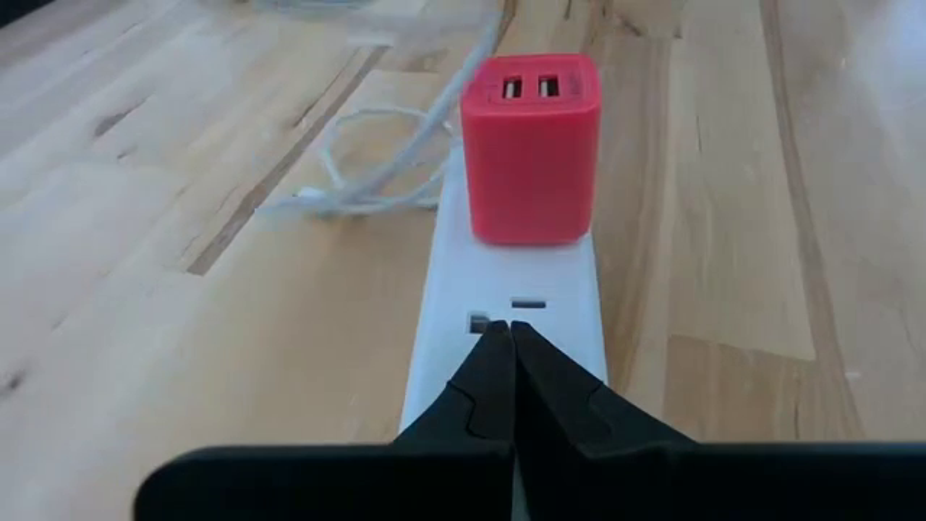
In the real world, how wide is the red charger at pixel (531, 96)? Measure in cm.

3.0

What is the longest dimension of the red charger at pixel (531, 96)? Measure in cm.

4.7

